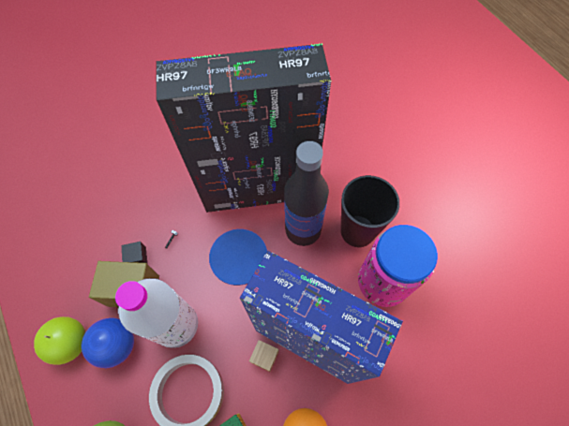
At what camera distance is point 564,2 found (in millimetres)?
1962

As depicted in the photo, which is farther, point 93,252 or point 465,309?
point 93,252

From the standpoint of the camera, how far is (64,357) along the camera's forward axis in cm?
54.8

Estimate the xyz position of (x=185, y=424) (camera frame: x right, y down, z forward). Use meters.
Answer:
(-0.130, 0.277, 0.530)

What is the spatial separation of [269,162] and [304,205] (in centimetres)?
8.7

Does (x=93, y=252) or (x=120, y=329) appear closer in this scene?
(x=120, y=329)

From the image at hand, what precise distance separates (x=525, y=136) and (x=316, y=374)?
57.0 centimetres

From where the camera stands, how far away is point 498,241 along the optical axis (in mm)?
657

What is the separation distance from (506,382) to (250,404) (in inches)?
14.24

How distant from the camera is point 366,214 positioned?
26.08 inches

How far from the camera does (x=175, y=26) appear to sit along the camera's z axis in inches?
34.11

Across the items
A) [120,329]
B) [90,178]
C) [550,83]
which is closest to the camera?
[120,329]

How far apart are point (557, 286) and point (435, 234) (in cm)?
19.6

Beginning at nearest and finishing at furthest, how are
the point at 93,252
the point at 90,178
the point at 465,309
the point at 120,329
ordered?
the point at 120,329 < the point at 465,309 < the point at 93,252 < the point at 90,178

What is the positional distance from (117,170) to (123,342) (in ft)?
1.026

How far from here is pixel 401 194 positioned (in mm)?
694

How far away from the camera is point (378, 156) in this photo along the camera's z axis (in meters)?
0.726

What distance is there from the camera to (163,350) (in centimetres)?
59.2

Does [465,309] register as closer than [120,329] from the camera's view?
No

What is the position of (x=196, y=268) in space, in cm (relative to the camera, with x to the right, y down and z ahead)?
(-14.0, 8.8, 64.3)

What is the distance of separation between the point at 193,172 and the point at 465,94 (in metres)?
0.556

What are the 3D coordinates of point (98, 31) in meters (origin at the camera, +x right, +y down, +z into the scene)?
(-0.395, -0.388, 0.863)

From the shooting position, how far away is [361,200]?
632mm
